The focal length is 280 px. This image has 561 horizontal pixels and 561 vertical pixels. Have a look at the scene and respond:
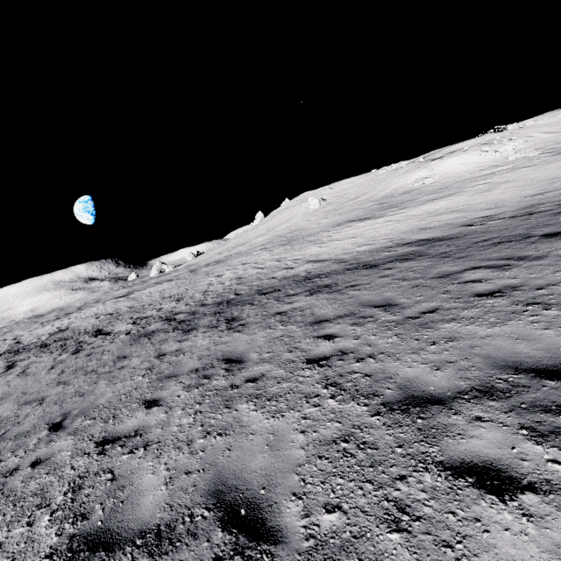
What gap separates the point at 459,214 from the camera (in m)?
18.0

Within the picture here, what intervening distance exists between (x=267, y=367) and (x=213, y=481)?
2.66 meters

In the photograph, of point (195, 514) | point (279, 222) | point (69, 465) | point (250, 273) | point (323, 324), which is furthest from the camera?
point (279, 222)

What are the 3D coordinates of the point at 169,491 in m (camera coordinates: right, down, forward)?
(-1.40, 2.65, 3.53)

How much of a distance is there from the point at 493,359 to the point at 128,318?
67.4ft

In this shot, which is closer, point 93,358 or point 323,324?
point 323,324

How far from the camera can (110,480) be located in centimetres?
405

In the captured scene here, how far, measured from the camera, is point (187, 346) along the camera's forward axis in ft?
30.1

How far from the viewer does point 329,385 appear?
470 centimetres

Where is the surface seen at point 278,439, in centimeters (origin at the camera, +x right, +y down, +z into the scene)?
(-3, 217, 383)

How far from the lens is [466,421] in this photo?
321cm

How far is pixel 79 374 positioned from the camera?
980 cm

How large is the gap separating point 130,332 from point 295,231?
1133 inches

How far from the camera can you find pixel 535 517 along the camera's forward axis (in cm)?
218

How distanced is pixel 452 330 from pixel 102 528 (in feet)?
19.6

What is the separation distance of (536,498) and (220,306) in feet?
41.8

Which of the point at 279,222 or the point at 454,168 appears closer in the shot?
the point at 454,168

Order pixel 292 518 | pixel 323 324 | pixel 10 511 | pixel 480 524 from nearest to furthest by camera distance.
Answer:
pixel 480 524
pixel 292 518
pixel 10 511
pixel 323 324

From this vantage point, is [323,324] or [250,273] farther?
[250,273]

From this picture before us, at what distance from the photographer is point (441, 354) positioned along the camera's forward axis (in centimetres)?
459

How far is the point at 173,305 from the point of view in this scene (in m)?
18.8

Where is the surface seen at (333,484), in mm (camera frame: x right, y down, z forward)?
(559, 2147, 2955)

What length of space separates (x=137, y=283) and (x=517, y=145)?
7087 cm
